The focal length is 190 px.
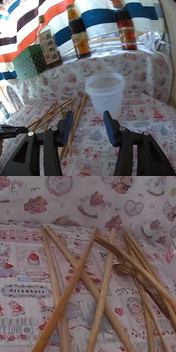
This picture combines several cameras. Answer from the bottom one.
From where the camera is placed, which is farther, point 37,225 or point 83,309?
point 37,225

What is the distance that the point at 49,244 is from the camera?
0.230 meters

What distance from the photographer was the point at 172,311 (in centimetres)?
21.3

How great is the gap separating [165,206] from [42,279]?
264mm

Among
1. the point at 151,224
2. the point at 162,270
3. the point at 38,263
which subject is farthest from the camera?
the point at 151,224

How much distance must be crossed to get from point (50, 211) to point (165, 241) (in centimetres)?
25.1

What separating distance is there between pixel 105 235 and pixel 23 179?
0.147m

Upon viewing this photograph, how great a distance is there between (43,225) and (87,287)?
0.113 meters

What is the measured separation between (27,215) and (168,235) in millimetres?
279

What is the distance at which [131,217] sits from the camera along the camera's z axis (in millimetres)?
316

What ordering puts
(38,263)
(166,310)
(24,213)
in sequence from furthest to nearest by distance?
1. (24,213)
2. (166,310)
3. (38,263)

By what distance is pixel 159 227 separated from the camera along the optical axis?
34.9 centimetres

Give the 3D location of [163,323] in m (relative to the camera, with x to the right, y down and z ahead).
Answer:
(0.091, 0.061, 0.204)

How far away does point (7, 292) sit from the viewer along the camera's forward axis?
15.4cm

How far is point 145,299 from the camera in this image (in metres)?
0.215

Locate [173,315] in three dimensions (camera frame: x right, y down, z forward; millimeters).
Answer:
(108, 53, 211)

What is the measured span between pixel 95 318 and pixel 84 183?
175mm

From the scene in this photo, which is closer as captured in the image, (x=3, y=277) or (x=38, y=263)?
(x=3, y=277)

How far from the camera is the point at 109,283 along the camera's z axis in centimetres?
21.5

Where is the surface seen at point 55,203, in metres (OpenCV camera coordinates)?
(-0.037, -0.082, 0.248)

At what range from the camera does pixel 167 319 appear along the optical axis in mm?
212

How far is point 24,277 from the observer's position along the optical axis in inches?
6.90

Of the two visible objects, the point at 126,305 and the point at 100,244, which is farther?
the point at 100,244
